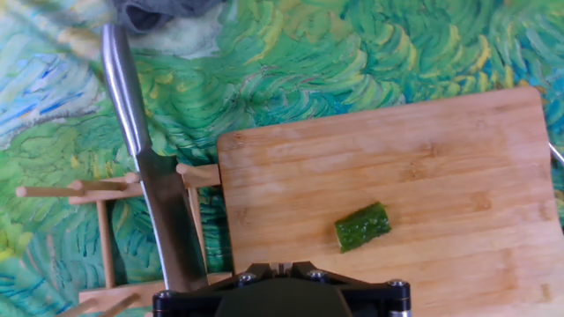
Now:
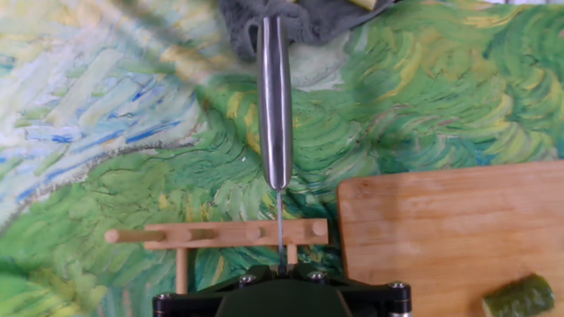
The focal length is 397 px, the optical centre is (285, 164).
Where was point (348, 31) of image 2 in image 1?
[221, 2]
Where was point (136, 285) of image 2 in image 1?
[57, 231]
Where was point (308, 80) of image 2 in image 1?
[190, 49]
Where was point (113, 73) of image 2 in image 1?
[23, 55]
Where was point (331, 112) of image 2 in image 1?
[211, 76]
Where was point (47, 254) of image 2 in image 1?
out of view
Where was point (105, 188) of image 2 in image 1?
[25, 154]
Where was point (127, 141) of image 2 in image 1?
[40, 113]
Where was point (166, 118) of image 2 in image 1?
[71, 90]
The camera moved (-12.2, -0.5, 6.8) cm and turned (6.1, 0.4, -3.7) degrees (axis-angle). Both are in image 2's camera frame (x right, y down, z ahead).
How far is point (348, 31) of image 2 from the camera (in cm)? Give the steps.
Match in image 1: (221, 2)
Lens distortion: small
With the camera's turn undone = (221, 2) rotated by (-6.1, -0.4, 3.7) degrees = (229, 46)
Parallax in x = 229 - 348 = -119 px
Pixels from centre = 229 - 285 = -56 px
Depth = (focal length * move right - pixels from centre * move ahead) / parallax = (397 * (-12.2) - (-56) * 6.8) / (-119) = (-4843.4 - (-380.8)) / (-119) = -4462.6 / (-119) = 37.5 cm
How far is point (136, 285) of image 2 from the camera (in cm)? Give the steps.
Match in image 1: (57, 231)
Lens distortion: small
With the camera's turn undone = (57, 231) rotated by (-6.1, -0.4, 3.7) degrees = (43, 260)
Parallax in x = 43 - 136 = -93 px
Pixels from centre = 43 - 285 = -242 px
Depth = (focal length * move right - pixels from centre * move ahead) / parallax = (397 * (-12.2) - (-242) * 6.8) / (-93) = (-4843.4 - (-1645.6)) / (-93) = -3197.8 / (-93) = 34.4 cm
